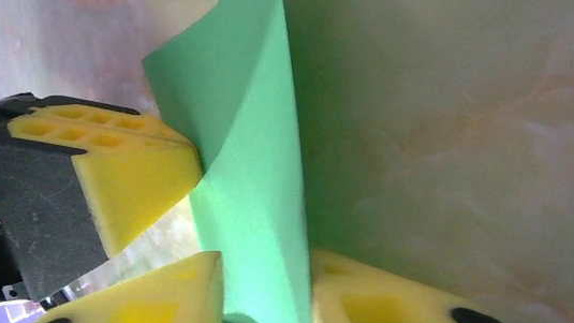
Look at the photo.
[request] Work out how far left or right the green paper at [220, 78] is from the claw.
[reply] left: 0.011 metres
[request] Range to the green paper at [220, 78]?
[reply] 0.122 metres
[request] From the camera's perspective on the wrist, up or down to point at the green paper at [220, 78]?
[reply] up
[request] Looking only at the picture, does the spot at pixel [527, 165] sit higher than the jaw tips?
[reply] yes
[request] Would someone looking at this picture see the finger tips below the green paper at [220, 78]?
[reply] yes
